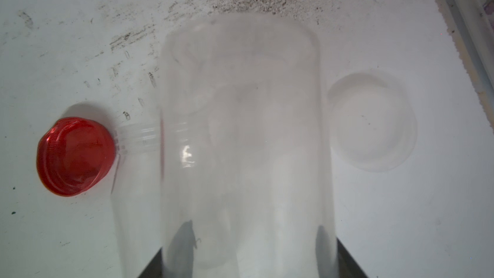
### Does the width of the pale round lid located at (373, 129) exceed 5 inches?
nope

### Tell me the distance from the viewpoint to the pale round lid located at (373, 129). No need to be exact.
7 inches

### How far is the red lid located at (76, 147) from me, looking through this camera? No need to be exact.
7 inches

